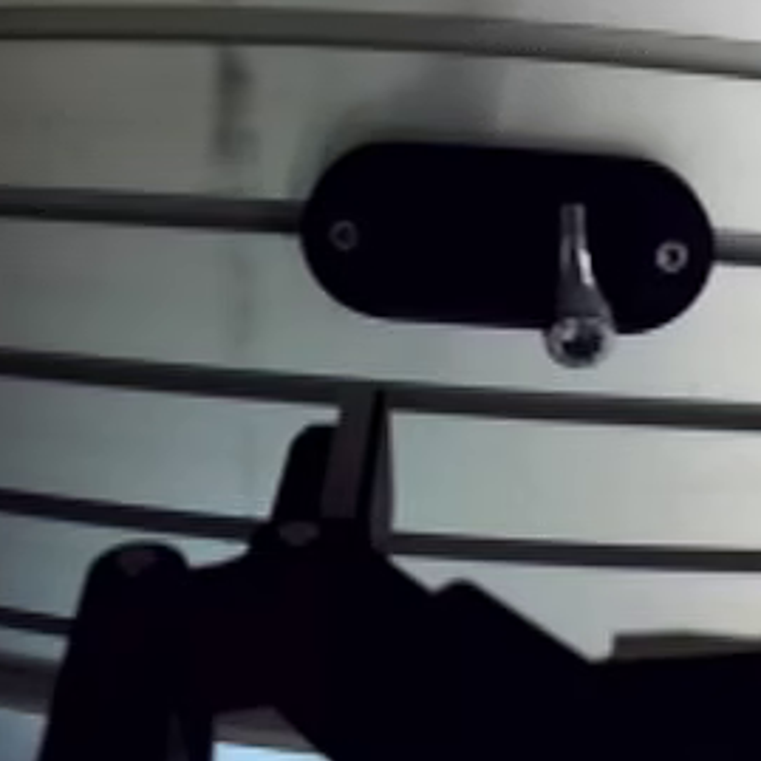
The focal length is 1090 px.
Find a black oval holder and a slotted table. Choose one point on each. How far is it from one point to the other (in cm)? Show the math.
Black oval holder: at (490, 236), depth ≈ 26.7 cm
Slotted table: at (123, 117), depth ≈ 27.3 cm
Offset across the image ≈ 10.1 cm
Depth offset = 27.3 − 26.7 = 0.6 cm
Total distance = √(offset across the image² + depth offset²) = √(10.1² + 0.6²) = 10.1 cm
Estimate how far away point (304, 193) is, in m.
0.279
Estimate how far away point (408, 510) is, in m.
0.314
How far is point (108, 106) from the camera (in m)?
0.272
